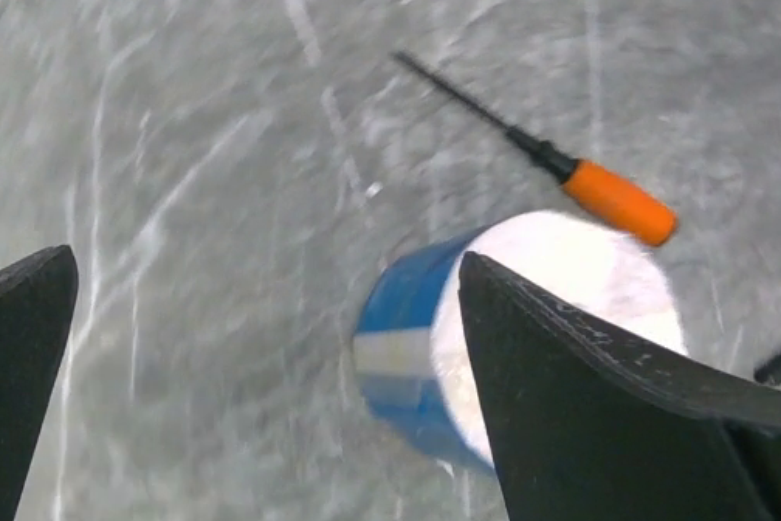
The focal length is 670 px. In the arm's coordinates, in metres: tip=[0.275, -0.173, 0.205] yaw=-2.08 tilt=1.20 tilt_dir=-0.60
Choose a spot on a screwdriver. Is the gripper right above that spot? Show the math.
Screwdriver: at (611, 197)
Where the gripper would land: (190, 334)
Gap right in the image ≈ 0.226 m
Gap up in the image ≈ 0.079 m
Image right, in the arm's axes = (cos(yaw), sin(yaw)) = (cos(-2.08), sin(-2.08)) = (-0.487, -0.873)
Image up, in the arm's axes = (-sin(yaw), cos(yaw)) = (0.873, -0.487)
Move = gap right · image right + gap up · image up = 0.226 · (-0.487, -0.873) + 0.079 · (0.873, -0.487) = (-0.041, -0.236) m
New position = tip + move = (0.275, -0.173) + (-0.041, -0.236) = (0.234, -0.409) m
Length of the move = √((-0.041)² + (-0.236)²) = 0.240 m
Lined up (within 0.02 m)? 0.240 ≥ 0.02, so no
